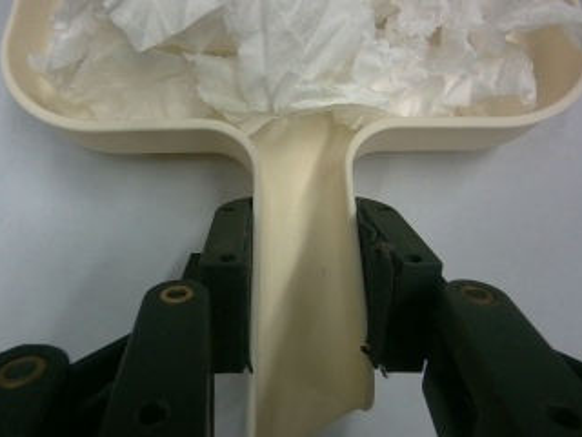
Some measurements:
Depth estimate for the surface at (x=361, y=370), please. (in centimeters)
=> approx. 8.6 cm
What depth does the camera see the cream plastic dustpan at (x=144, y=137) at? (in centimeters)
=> approx. 9.4 cm
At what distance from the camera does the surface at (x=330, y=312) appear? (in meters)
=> approx. 0.091 m
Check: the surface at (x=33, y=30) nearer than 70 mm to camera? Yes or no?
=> no
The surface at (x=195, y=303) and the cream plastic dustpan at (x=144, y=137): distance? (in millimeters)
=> approx. 50 mm
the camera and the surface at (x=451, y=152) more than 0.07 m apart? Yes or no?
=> yes
